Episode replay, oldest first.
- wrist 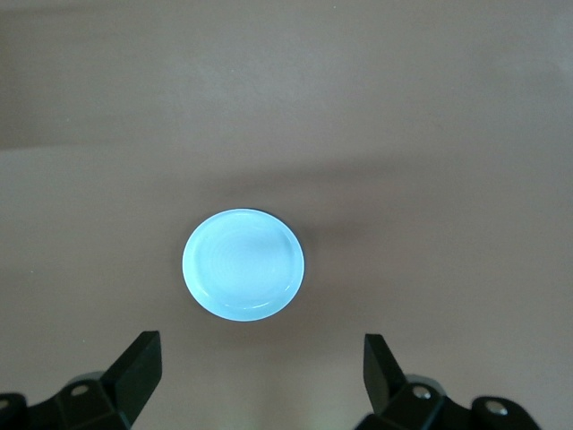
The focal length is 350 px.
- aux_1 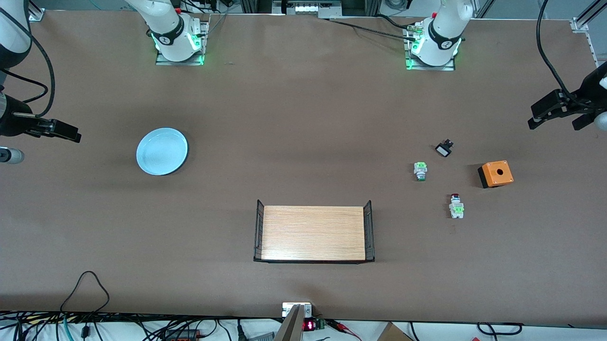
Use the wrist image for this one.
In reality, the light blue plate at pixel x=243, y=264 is 7.3 inches wide.
